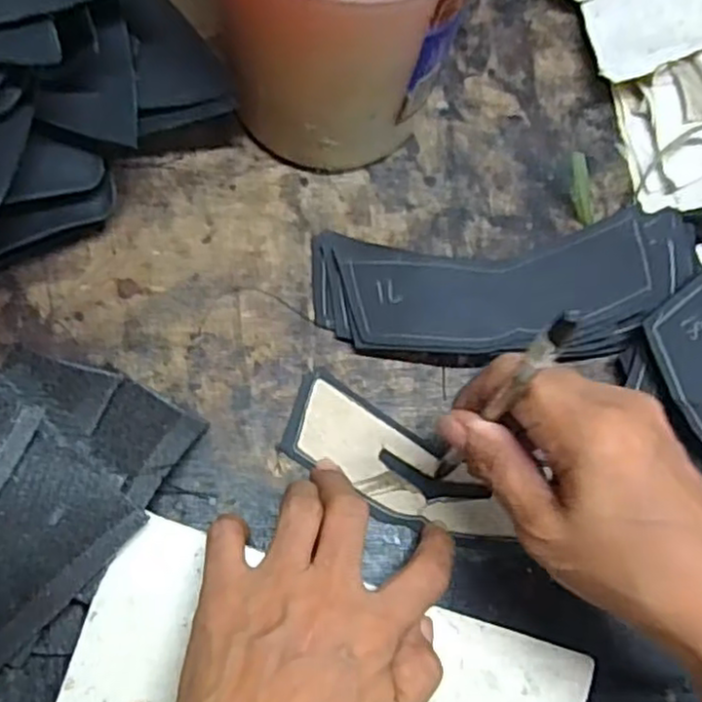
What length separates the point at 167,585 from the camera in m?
0.284

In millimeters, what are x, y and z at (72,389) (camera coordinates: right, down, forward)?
(-132, 20, 317)

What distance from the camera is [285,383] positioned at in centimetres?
35.0

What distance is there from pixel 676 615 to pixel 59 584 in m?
0.236

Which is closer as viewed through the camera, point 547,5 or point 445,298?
point 445,298

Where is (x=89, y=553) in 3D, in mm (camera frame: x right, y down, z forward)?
(-112, 87, 274)

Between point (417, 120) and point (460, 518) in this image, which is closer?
point (460, 518)

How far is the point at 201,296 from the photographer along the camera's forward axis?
36.2 cm

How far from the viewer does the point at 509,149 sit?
0.415 metres

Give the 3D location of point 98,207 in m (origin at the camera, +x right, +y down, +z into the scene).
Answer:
(-0.126, -0.066, 0.352)

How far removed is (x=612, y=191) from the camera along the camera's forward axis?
414 millimetres

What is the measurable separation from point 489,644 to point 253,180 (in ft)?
0.864

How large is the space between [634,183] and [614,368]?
106 mm

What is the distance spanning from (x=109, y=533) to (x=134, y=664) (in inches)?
2.28

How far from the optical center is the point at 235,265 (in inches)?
14.62

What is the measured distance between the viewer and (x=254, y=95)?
0.377 metres

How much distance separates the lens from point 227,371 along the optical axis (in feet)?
1.145

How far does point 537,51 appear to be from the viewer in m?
0.443

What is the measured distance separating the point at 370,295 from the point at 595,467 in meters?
0.157

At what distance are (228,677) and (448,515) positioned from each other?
14.3cm
